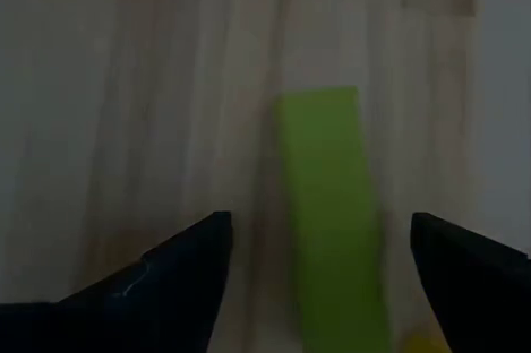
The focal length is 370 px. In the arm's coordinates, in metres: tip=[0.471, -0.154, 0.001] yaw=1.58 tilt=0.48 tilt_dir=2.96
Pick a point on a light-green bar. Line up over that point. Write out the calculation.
Light-green bar: at (332, 213)
Where the gripper would land: (324, 226)
Gap right in the image ≈ 0.001 m
Gap up in the image ≈ 0.004 m
Image right, in the arm's axes = (cos(yaw), sin(yaw)) = (cos(1.58), sin(1.58)) = (-0.009, 1.000)
Image up, in the arm's axes = (-sin(yaw), cos(yaw)) = (-1.000, -0.009)
Move = gap right · image right + gap up · image up = 0.001 · (-0.009, 1.000) + 0.004 · (-1.000, -0.009) = (-0.004, 0.001) m
New position = tip + move = (0.471, -0.154) + (-0.004, 0.001) = (0.467, -0.153) m
Length of the move = √((-0.004)² + 0.001²) = 0.004 m
Lined up already (within 0.02 m)? 0.004 < 0.02, so yes
